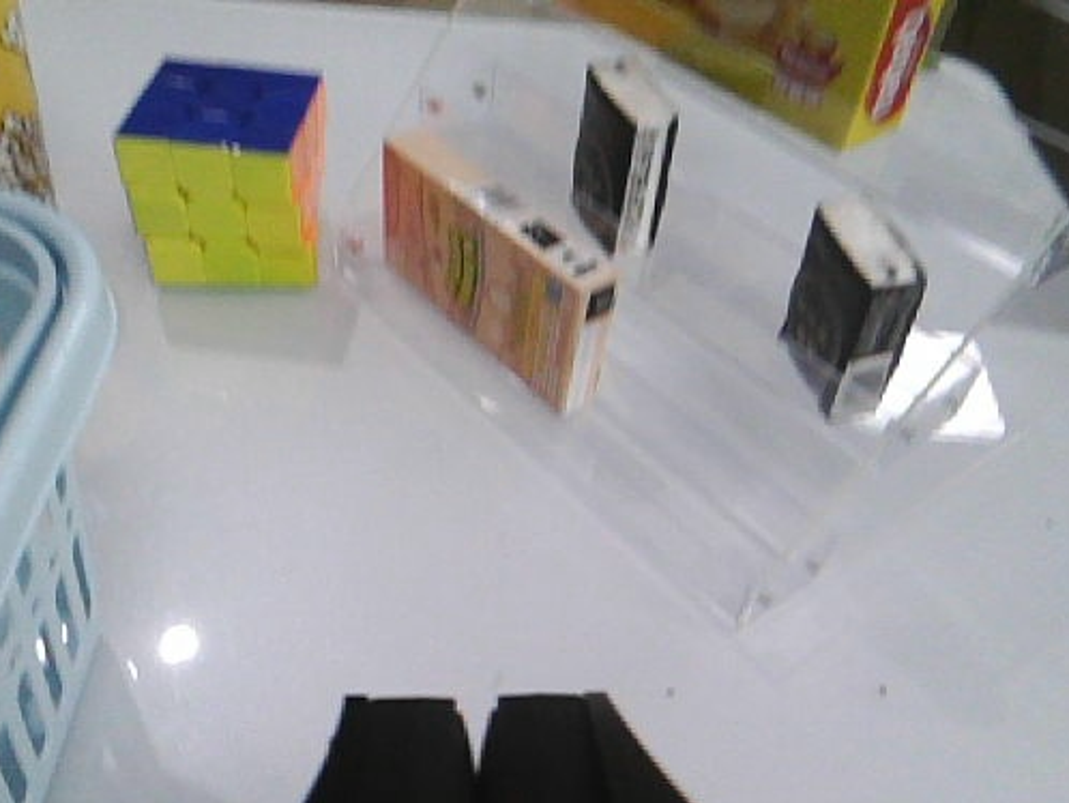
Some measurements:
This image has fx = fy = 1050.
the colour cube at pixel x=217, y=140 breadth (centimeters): 10
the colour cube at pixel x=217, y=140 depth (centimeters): 52
